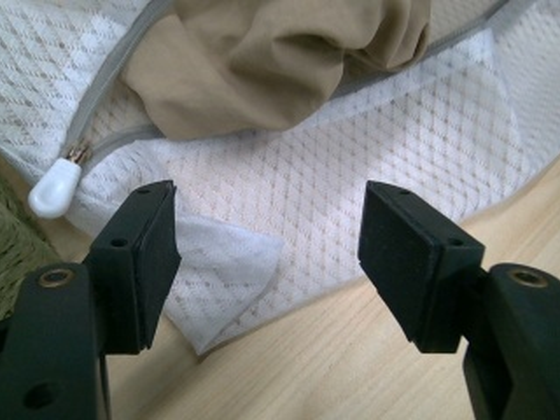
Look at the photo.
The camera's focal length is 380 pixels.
Is the point at [147, 179] at a shallower depth than the point at [352, 123]? Write 1 for yes and 0 for no.
1
Is the point at [461, 74] at a shallower depth than the point at [324, 160]? Write 1 for yes and 0 for no.
0
Is the point at [384, 100] at a shallower depth than the point at [265, 193]? Write 1 for yes and 0 for no.
0
What's the depth to the point at [368, 133]? (in centimetres) Round it.
18
